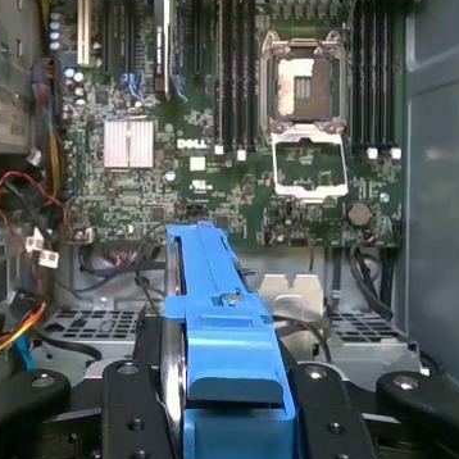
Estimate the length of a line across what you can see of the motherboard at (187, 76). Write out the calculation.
Physical size ≈ 31.4 cm
Edge pixels: (60, 76), (403, 76)
Apparent size = 403 - 60 = 343 px
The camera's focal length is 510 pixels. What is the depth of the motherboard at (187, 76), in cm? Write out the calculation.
Distance = focal length · physical size / apparent size = 510 · 31.4 / 343 = 46.7 cm
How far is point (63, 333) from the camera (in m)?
0.412
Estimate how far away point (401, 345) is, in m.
0.384
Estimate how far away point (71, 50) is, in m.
0.466
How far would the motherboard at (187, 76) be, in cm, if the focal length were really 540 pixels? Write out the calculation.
Distance = focal length · physical size / apparent size = 540 · 31.4 / 343 = 49.4 cm
